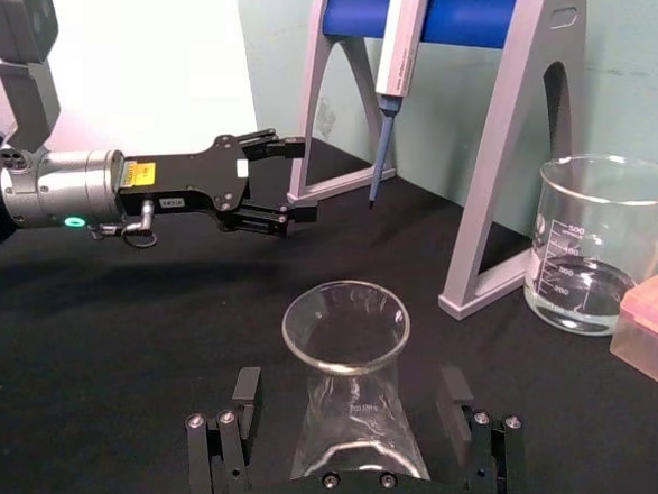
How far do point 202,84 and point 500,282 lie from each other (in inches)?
33.58

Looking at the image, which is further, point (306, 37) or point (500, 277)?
point (306, 37)

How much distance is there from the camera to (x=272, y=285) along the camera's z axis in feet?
1.392

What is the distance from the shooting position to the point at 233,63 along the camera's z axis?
100.5cm

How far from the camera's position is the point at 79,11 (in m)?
0.838

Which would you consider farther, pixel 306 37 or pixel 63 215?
pixel 306 37

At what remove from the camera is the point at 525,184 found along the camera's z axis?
45.8cm

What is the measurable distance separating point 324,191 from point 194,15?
0.609m

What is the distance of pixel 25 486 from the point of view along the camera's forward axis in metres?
0.265

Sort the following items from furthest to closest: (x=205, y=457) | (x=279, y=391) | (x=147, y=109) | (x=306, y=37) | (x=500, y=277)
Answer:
(x=147, y=109) > (x=306, y=37) > (x=500, y=277) > (x=279, y=391) > (x=205, y=457)

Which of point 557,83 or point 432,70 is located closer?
point 557,83

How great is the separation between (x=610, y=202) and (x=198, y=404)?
0.305 metres

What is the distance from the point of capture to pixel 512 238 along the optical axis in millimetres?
469

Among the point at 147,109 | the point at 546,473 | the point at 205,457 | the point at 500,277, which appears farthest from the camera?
the point at 147,109

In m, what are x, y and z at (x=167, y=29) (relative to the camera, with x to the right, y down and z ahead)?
(-0.339, -0.457, 0.915)

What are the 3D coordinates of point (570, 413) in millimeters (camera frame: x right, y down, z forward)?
(155, 107, 283)

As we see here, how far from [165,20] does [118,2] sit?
90 mm

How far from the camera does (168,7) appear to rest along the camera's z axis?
898 mm

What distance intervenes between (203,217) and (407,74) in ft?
1.032

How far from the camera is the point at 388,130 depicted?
399 millimetres

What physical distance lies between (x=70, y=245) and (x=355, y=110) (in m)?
0.443

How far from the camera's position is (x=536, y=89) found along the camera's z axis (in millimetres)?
302

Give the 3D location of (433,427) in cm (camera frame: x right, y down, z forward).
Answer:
(6.6, 11.5, 28.2)
